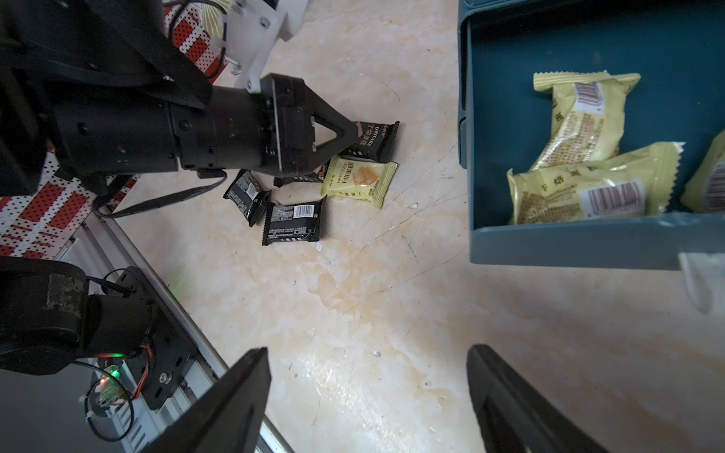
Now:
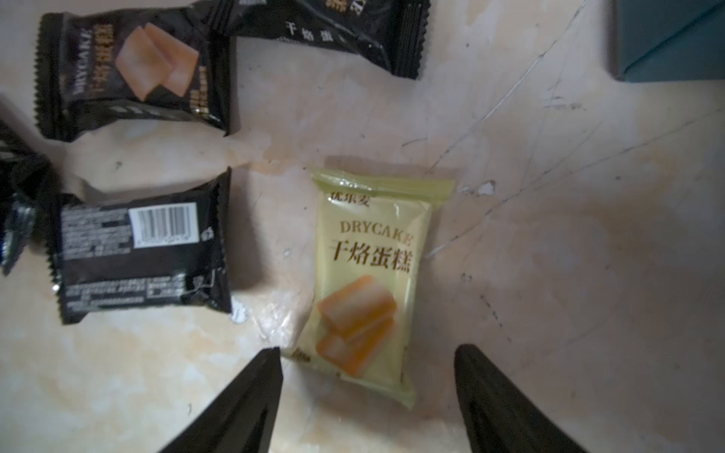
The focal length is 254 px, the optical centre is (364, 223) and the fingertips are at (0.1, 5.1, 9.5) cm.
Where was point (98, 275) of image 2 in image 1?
[280, 226]
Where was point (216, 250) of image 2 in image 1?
[318, 220]
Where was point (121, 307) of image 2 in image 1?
[284, 238]
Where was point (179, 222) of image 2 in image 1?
[308, 210]
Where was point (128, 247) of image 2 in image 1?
[291, 218]
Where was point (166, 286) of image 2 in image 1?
[300, 230]
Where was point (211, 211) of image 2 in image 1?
[318, 208]
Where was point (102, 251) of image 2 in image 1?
[283, 219]
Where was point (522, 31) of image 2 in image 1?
[433, 153]
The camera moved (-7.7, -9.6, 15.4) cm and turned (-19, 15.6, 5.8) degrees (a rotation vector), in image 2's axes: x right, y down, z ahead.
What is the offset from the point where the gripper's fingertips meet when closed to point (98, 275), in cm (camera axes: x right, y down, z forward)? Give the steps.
Match in image 1: (280, 226)
Lens distortion: small
Corrected for the turn = (280, 226) rotated by (19, -15.6, -5.8) degrees = (182, 147)
Disparity in y = 147 - 275 = -128 px
Pixels from centre = 147 - 223 = -76 px
Depth = (focal length × move down - pixels from centre × move ahead) / disparity = (254 × (-9.6) - (-76) × 15.4) / (-128) = (-2438.4 - (-1170.4)) / (-128) = -1268 / (-128) = 9.9 cm
Right of the camera = (x - centre x) × depth / focal length = (98 - 364) × 9.9 / 254 = -10.4 cm
Down from the camera = (y - centre y) × depth / focal length = (275 - 223) × 9.9 / 254 = 2.0 cm
Offset = (right, down, depth) - fingertips = (-10.4, 2.0, 9.9) - (0.1, 5.1, 9.5) = (-10.5, -3.1, 0.4) cm
Is that point where the fingertips would close? no
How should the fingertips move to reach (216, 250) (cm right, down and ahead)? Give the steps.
Match in image 1: (318, 220)
Lens distortion: small
Corrected for the turn = (318, 220) rotated by (19, -15.6, -5.8) degrees = (230, 137)
Disparity in y = 137 - 250 = -113 px
Pixels from centre = 137 - 223 = -86 px
Depth = (focal length × move down - pixels from centre × move ahead) / disparity = (254 × (-9.6) - (-86) × 15.4) / (-113) = (-2438.4 - (-1324.4)) / (-113) = -1114 / (-113) = 9.9 cm
Right of the camera = (x - centre x) × depth / focal length = (216 - 364) × 9.9 / 254 = -5.8 cm
Down from the camera = (y - centre y) × depth / focal length = (250 - 223) × 9.9 / 254 = 1.1 cm
Offset = (right, down, depth) - fingertips = (-5.8, 1.1, 9.9) - (0.1, 5.1, 9.5) = (-5.9, -4.0, 0.4) cm
Is that point where the fingertips would close? no
